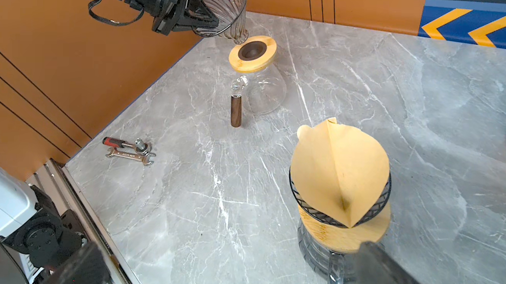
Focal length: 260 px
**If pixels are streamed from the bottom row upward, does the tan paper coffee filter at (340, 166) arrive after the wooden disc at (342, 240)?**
yes

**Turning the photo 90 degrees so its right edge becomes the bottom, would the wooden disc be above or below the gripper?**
below

